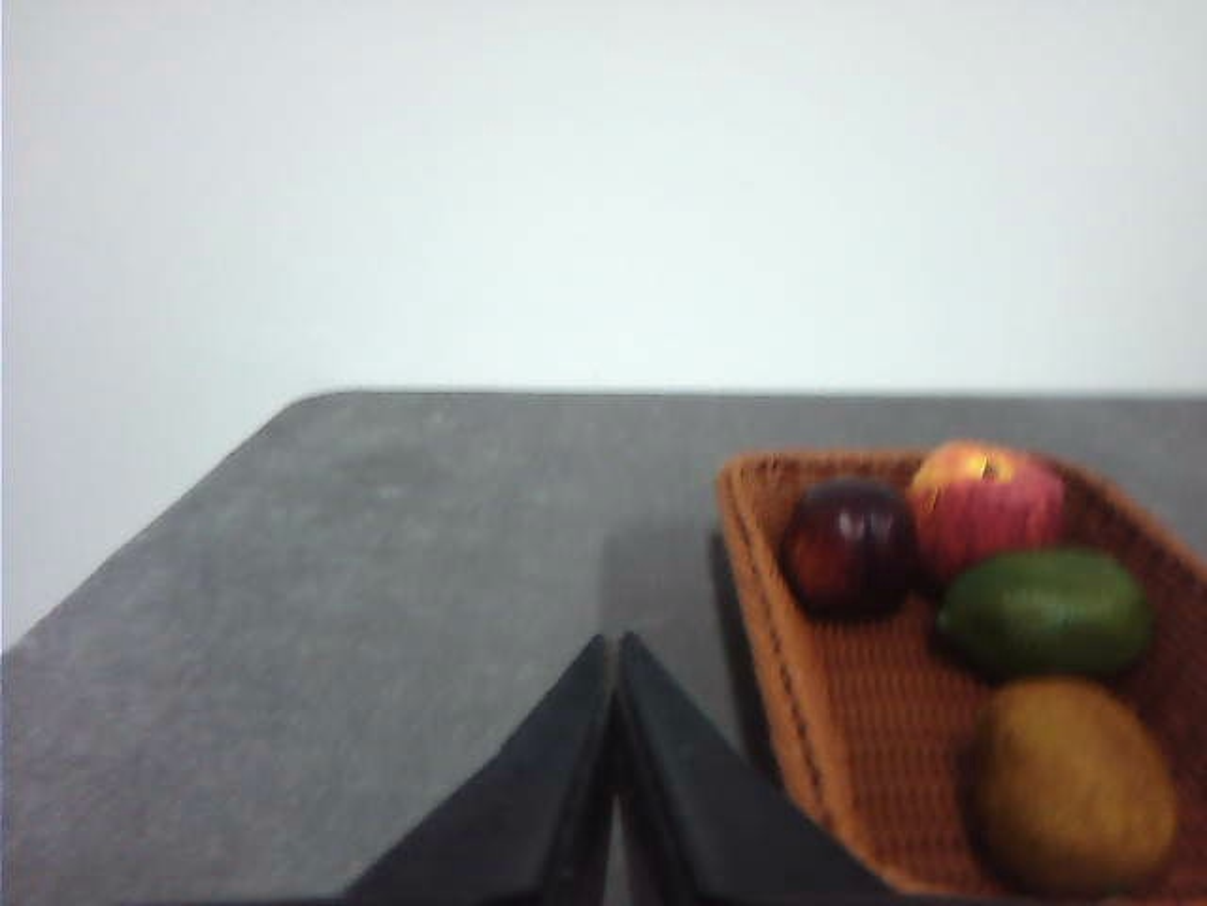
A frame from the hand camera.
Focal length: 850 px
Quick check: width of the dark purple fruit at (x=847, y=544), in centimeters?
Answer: about 5.8 cm
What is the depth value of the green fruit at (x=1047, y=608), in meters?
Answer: about 0.339 m
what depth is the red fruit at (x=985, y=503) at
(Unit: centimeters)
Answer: about 38.6 cm
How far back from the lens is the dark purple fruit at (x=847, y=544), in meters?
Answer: about 0.382 m
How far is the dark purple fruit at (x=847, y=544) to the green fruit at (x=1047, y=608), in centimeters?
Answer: about 8.2 cm
